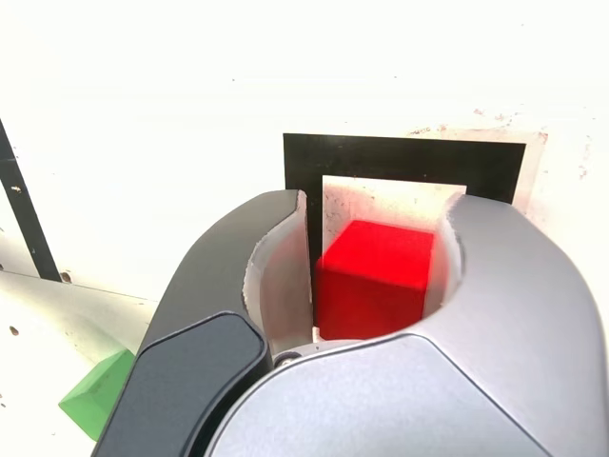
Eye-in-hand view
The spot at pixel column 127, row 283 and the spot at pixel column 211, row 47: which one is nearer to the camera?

the spot at pixel column 211, row 47

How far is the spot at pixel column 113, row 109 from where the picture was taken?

approx. 18.6 cm

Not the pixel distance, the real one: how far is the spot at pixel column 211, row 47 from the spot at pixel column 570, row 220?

approx. 16.4 cm

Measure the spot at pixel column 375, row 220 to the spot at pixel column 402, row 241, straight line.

approx. 2.1 cm

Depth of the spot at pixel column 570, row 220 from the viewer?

approx. 14.6 cm

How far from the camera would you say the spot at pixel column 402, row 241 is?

approx. 15.3 cm

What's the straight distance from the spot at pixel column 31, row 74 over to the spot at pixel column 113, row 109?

approx. 5.0 cm

